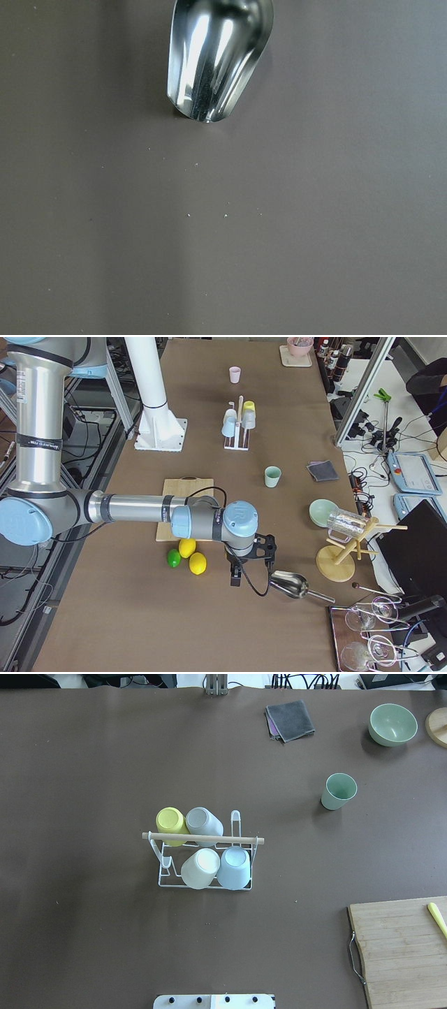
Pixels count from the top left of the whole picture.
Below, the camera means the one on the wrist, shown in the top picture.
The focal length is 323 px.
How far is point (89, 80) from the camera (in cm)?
35.1
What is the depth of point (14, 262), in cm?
35.1
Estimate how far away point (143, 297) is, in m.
0.348
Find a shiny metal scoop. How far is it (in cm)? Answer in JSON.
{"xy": [217, 56], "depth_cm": 32.3}
